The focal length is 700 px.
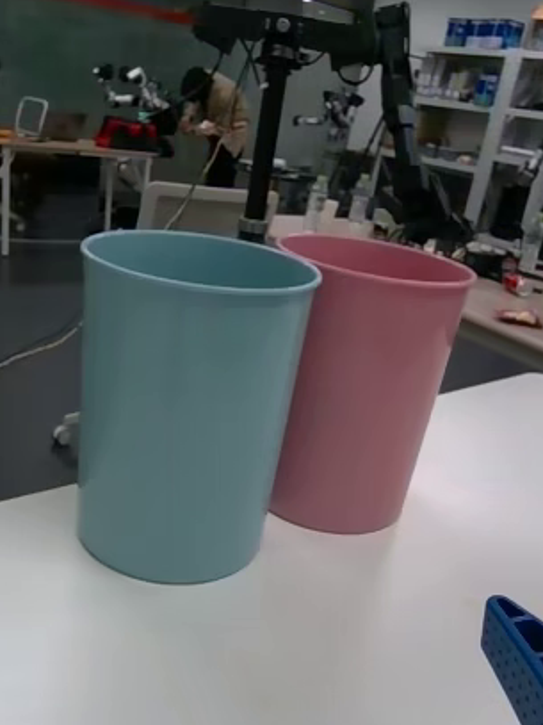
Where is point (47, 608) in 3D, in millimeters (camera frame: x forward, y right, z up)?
(445, -150, -164)

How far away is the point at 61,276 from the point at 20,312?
889mm

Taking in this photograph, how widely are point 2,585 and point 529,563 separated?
16.81 inches

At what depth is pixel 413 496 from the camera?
678 millimetres

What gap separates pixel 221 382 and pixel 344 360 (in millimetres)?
132

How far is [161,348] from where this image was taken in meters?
0.42

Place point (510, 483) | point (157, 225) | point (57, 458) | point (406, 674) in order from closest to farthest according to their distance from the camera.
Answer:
point (406, 674) → point (510, 483) → point (157, 225) → point (57, 458)

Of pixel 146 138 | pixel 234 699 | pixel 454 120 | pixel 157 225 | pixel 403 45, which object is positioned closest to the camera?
pixel 234 699

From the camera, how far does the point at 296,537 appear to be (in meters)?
0.58

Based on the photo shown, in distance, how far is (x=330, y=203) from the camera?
2968 mm

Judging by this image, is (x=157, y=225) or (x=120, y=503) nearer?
(x=120, y=503)

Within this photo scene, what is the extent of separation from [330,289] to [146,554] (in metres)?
0.23

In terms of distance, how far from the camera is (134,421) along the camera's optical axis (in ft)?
1.47

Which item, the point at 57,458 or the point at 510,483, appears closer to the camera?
the point at 510,483

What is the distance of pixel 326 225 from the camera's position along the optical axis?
2.93 metres

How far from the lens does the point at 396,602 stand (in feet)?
1.68

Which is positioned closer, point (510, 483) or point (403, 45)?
point (510, 483)

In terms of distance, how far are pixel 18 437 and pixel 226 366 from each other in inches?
88.51

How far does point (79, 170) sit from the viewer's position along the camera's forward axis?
241.33 inches

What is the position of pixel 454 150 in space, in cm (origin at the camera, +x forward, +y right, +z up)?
(730.5, 182.4, 210.6)

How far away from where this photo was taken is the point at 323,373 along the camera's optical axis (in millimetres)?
544

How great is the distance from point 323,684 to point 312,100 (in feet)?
25.26

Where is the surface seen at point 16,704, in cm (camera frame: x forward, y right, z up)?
(36.6, -14.2, -19.1)
